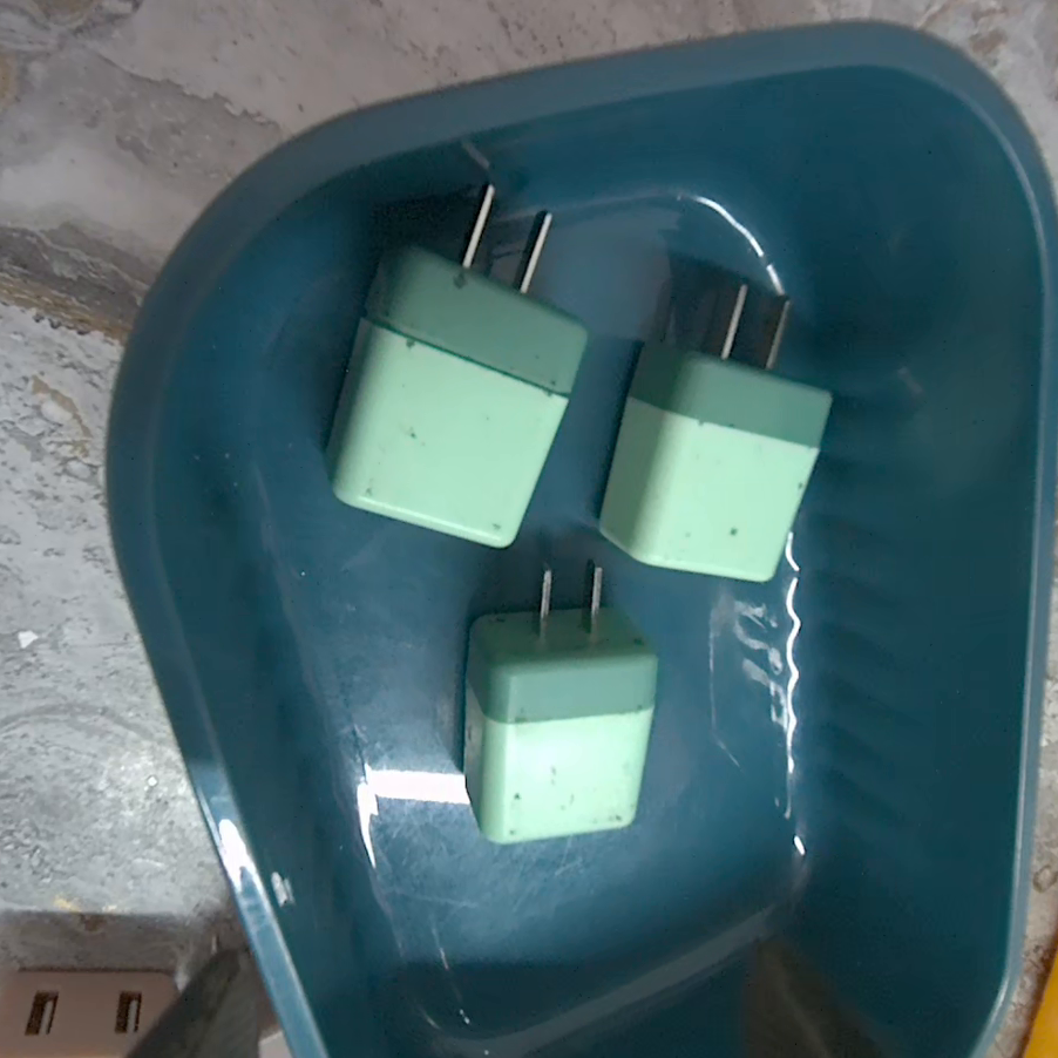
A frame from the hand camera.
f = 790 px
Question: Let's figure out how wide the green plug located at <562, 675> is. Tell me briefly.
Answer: Somewhere near 43 mm.

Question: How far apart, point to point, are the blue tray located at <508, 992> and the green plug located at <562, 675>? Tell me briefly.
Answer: 100 mm

